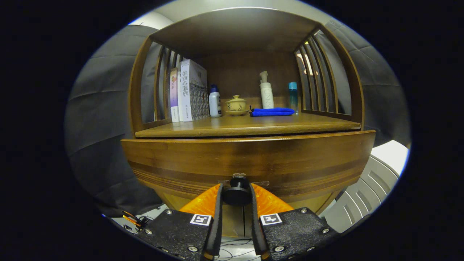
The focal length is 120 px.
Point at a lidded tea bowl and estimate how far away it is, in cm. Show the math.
Location: (236, 105)
Edges: (226, 106), (246, 105)
Span in pixels = sqrt((246 - 226)**2 + (106 - 105)**2) = 20 px
Physical span ~ 7.1 cm
Distance from the camera = focal length * physical span / span in pixels = 120 * 7.1 / 20 = 42.6 cm
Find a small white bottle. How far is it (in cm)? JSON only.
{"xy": [215, 101], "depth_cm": 39.3}
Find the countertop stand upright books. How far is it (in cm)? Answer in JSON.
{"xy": [188, 90], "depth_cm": 32.4}
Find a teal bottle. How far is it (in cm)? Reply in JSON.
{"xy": [293, 95], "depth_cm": 39.0}
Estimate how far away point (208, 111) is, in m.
0.483
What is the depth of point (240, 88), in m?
0.493
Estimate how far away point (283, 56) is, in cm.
41.1
